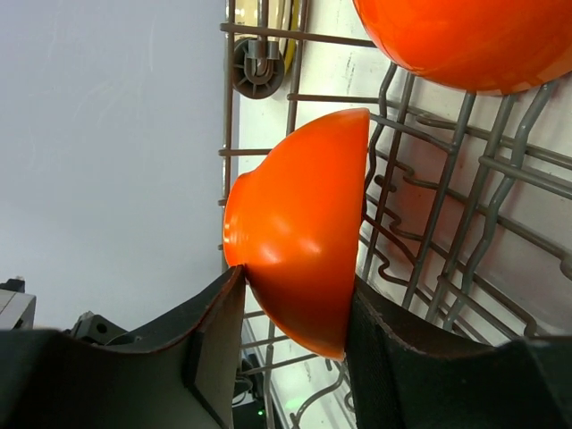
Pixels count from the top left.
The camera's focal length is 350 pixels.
### Say how far the surface at [325, 259] is from the surface at [525, 188]. Give it in centimetres. Number only.
8.3

### Say how far the surface at [541, 158] is from the surface at [197, 45]. Give it in centimetres. Number only.
49.0

### Say how far the surface at [33, 300] is from the surface at [170, 63]. Give it in centimetres. Number only.
39.7

### Which lies at a shorter distance from the camera: the surface at [33, 300] or the surface at [197, 45]?
surface at [33, 300]

### Work out how far the surface at [541, 158] is from the camera's viewpoint. Give it in centimetres. Number only.
12.3

